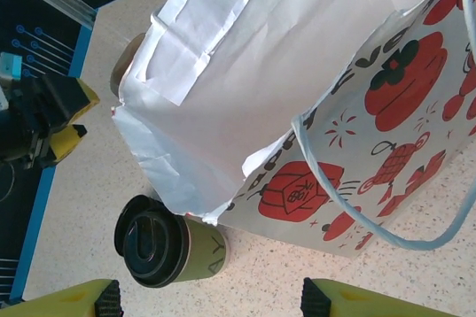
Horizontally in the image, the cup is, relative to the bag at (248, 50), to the left.
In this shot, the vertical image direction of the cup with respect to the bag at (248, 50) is down.
